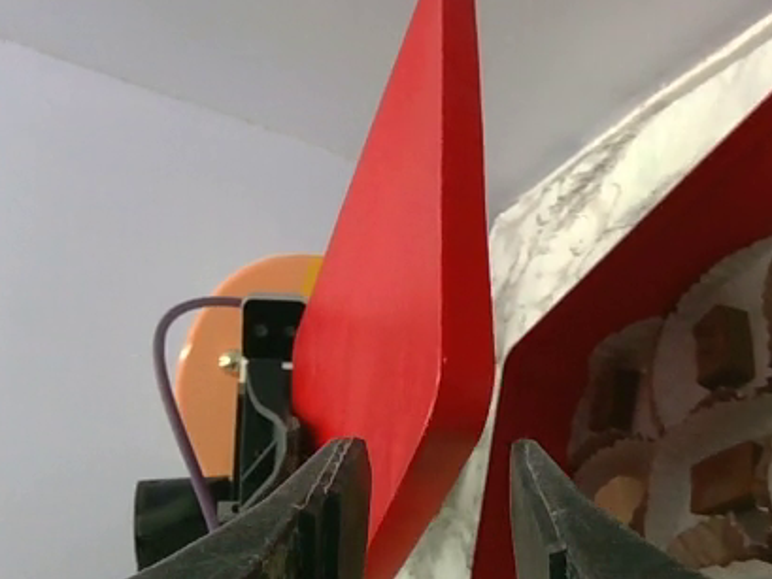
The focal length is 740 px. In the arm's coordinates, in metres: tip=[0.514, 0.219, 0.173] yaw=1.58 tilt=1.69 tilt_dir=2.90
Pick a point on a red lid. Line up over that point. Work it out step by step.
Red lid: pixel (393, 346)
Where the gripper would land: (435, 458)
Error right in the picture ≈ -0.012 m
Error up in the picture ≈ 0.055 m
Picture right, in the arm's axes = (cos(yaw), sin(yaw)) = (cos(1.58), sin(1.58)) = (-0.009, 1.000)
Picture up, in the arm's axes = (-sin(yaw), cos(yaw)) = (-1.000, -0.009)
Move = error right × picture right + error up × picture up = -0.012 × (-0.009, 1.000) + 0.055 × (-1.000, -0.009) = (-0.055, -0.012) m
Goal = tip + move = (0.514, 0.219) + (-0.055, -0.012) = (0.459, 0.207) m
Distance to move = √((-0.055)² + (-0.012)²) = 0.056 m
Lined up before moving (within 0.02 m)? 0.056 ≥ 0.02, so no
